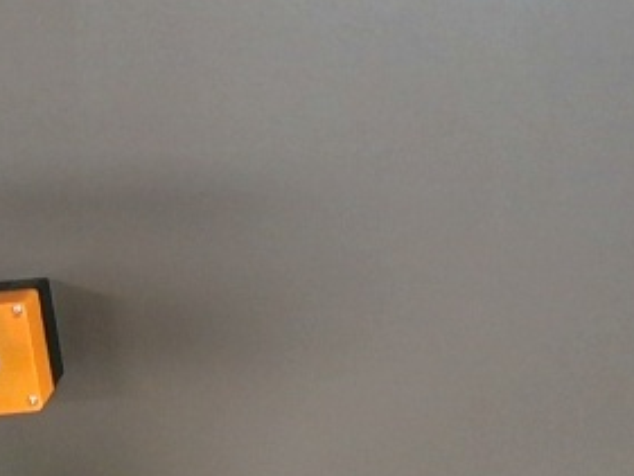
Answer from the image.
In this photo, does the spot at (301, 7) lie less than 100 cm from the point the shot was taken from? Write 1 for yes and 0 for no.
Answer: 1
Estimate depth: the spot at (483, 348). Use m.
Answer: Close to 0.652 m.
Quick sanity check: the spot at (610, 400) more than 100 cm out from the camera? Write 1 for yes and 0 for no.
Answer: 0
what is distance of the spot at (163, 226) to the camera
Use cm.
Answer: I'd estimate 62.3 cm.
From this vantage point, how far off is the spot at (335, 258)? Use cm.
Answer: About 63.3 cm from the camera.
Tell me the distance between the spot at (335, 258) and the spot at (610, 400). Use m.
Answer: Best guess: 0.232 m.
